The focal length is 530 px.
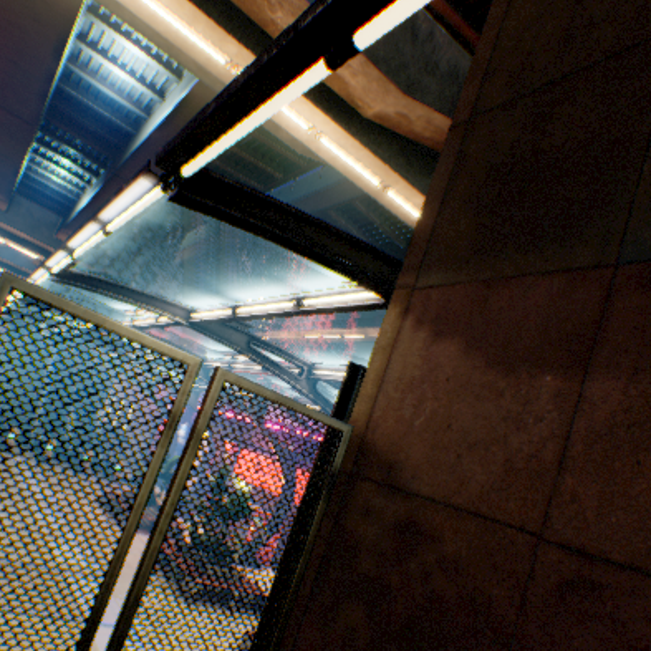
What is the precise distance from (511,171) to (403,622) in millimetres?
3055

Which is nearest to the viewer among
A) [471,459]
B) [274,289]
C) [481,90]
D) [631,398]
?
[631,398]

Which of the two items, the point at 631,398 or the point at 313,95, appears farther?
the point at 313,95

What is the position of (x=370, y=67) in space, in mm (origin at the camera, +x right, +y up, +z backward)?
(914, 5514, -12200)

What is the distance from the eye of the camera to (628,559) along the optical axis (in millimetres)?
2274

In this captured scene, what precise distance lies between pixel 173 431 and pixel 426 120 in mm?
12376

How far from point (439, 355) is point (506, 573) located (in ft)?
4.82

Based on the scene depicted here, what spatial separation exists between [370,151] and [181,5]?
17.3 ft

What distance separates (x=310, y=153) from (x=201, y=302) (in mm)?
27674

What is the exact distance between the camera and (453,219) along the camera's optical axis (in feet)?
13.7

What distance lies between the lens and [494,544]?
2.74m

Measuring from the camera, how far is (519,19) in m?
4.68

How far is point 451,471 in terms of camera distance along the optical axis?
3.15m

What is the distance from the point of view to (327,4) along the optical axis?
2675 millimetres

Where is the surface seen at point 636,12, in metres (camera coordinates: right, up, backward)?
(1.94, 1.94, -3.71)

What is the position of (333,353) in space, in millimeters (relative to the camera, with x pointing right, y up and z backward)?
(817, -3572, -62719)

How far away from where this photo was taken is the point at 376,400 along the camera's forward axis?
3.93 meters

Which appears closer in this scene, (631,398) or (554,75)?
(631,398)

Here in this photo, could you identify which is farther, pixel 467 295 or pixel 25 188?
pixel 25 188

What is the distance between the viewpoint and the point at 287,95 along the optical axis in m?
3.19

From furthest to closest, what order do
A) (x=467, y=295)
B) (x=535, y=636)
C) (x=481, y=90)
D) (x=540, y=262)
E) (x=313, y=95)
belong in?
(x=313, y=95) > (x=481, y=90) > (x=467, y=295) > (x=540, y=262) > (x=535, y=636)

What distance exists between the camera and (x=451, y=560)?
2.88m

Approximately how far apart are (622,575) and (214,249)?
108ft
